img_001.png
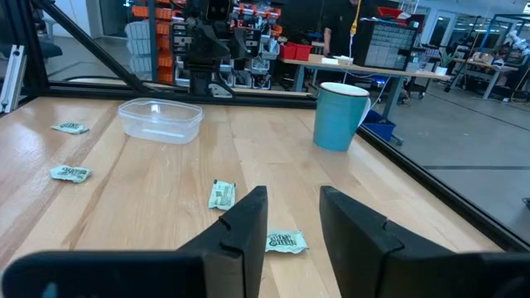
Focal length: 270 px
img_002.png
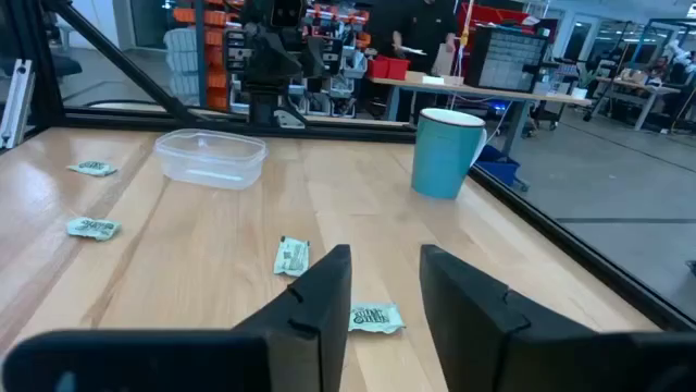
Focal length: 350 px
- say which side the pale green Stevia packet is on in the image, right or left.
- Left.
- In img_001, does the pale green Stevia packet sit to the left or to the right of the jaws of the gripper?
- Left.
